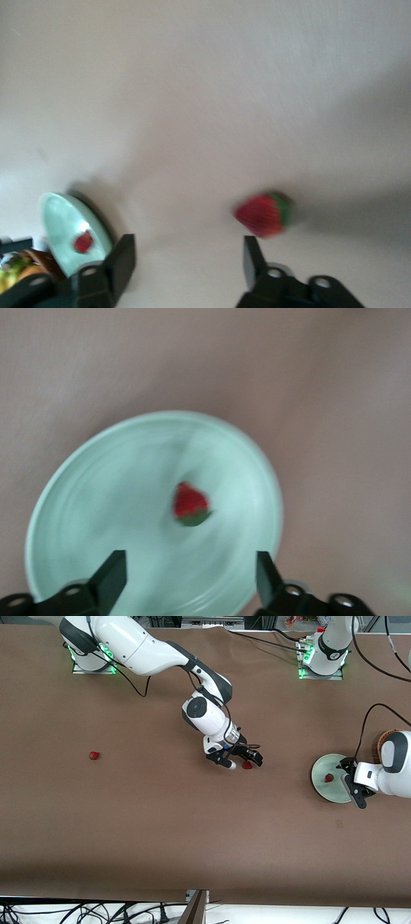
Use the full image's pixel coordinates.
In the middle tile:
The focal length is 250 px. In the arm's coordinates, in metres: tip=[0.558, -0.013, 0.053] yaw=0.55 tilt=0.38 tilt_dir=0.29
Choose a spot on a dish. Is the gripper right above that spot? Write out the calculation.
Dish: at (96, 482)
Spot straight below the gripper: (171, 524)
Offset right in the image ~ -0.056 m
Offset up in the image ~ 0.046 m
Image right, in the arm's axes = (cos(yaw), sin(yaw)) = (cos(0.55), sin(0.55)) = (0.853, 0.523)
Image up, in the arm's axes = (-sin(yaw), cos(yaw)) = (-0.523, 0.853)
Move = offset right * image right + offset up * image up = -0.056 * (0.853, 0.523) + 0.046 * (-0.523, 0.853) = (-0.072, 0.010) m
Target = tip + move = (0.558, -0.013) + (-0.072, 0.010) = (0.486, -0.003) m
Distance to move = sqrt((-0.072)**2 + 0.010**2) = 0.073 m
Lined up (within 0.02 m)? 0.073 >= 0.02, so no
